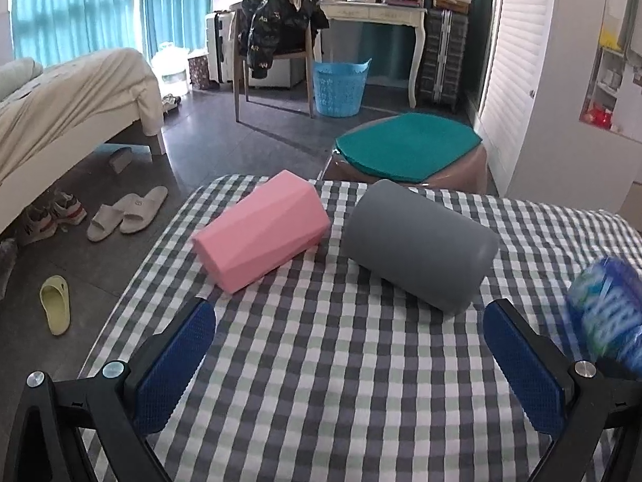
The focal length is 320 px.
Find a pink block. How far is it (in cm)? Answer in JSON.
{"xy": [281, 220], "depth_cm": 23.8}
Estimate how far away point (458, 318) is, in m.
0.229
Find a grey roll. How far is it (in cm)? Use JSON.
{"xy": [413, 241], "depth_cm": 21.8}
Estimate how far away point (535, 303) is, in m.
0.239
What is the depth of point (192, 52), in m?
2.422
